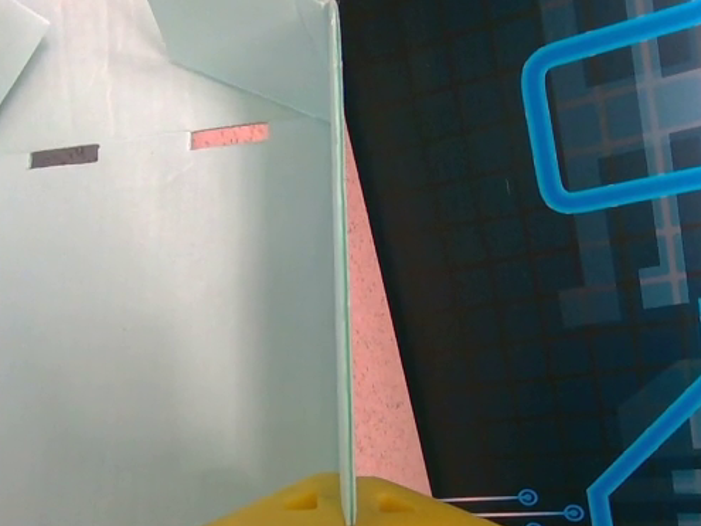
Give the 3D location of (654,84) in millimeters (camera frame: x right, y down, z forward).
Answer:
(227, -133, 422)

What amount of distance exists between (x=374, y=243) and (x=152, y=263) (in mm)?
343

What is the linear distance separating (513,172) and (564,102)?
0.064 meters

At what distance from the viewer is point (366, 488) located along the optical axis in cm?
8.2

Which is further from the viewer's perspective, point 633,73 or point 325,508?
point 633,73

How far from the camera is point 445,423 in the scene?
52.8cm

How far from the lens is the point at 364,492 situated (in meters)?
0.081

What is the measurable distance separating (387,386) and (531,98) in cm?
25.8

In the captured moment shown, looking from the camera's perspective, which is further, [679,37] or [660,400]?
[660,400]

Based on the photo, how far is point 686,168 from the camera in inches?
16.79

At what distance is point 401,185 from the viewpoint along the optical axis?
49.5 centimetres

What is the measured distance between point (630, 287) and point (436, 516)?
17.31 inches

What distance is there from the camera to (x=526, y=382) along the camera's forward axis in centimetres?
49.6

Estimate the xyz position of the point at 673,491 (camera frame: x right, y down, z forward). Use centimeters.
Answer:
(28.4, 20.0, 47.5)

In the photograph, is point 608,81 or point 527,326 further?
point 527,326

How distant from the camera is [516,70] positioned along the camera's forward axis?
1.472 feet

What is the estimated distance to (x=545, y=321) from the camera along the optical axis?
1.577 feet
